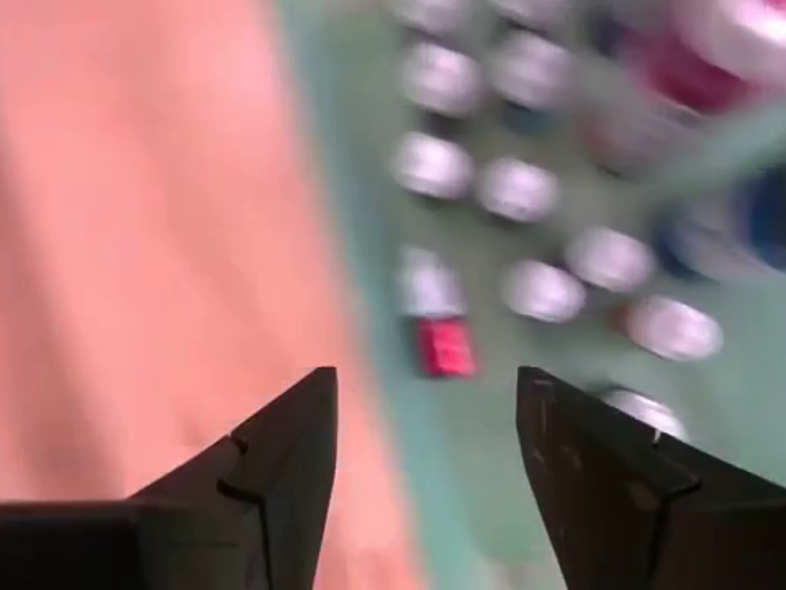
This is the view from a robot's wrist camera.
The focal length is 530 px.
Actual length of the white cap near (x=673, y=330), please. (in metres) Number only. 0.036
